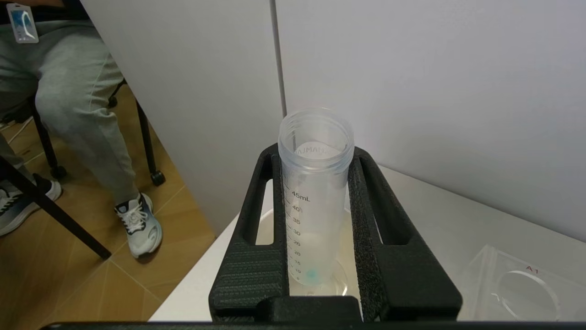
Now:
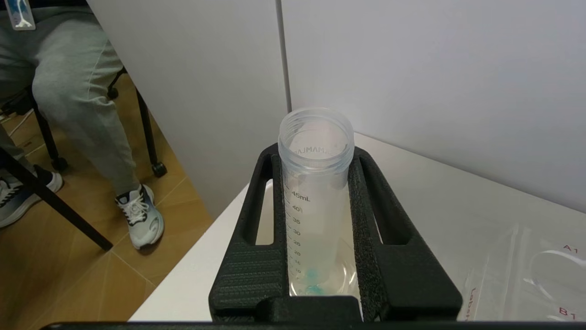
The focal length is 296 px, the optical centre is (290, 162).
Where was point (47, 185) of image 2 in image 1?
[46, 193]
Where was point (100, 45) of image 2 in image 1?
[101, 58]
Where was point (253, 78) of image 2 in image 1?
[252, 100]
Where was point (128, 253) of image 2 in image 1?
[127, 261]
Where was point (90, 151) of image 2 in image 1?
[91, 161]
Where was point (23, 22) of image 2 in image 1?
[26, 35]
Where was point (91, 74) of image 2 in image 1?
[93, 86]
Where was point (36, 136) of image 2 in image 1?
[35, 144]
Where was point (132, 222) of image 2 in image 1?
[130, 231]
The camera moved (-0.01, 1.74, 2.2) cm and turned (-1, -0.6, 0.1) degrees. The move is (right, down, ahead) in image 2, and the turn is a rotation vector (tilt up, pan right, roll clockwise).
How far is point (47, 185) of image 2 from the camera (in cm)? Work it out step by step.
Match in image 1: (46, 193)
Lens distortion: small
With the camera's turn undone = (46, 193) rotated by (1, 0.6, -0.1) degrees = (52, 188)
Parallax in x = 52 - 47 = 5 px, too small to triangulate
Depth ~ 127.3 cm
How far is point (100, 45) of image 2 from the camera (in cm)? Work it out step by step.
Match in image 1: (101, 58)
Lens distortion: small
With the camera's turn undone = (101, 58) rotated by (1, 0.6, -0.1) degrees = (104, 53)
Parallax in y = 53 - 45 = 8 px, too small to triangulate
Depth ~ 90.5 cm
